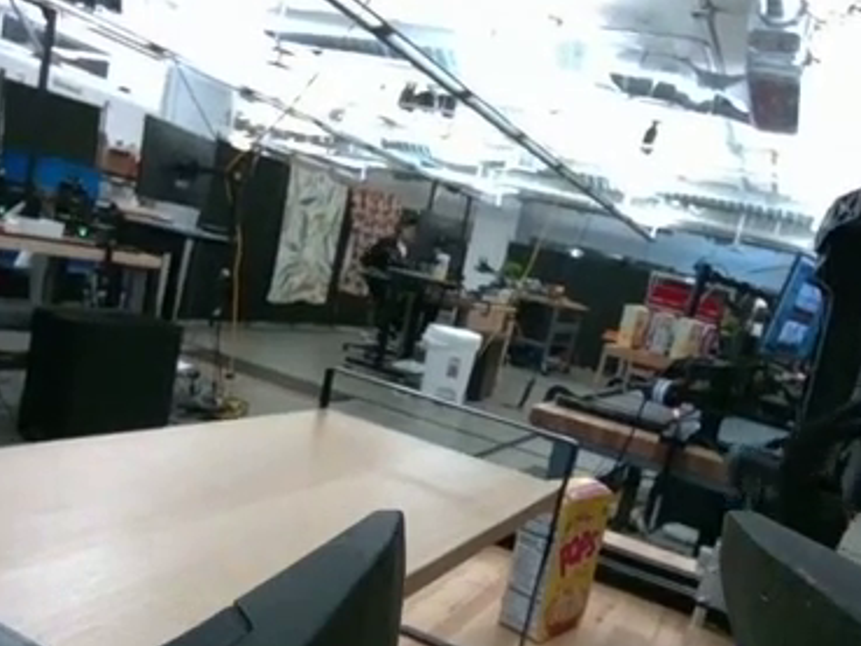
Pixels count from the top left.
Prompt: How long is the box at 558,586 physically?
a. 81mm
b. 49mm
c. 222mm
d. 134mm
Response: d.

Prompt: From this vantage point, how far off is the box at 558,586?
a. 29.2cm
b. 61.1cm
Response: b.

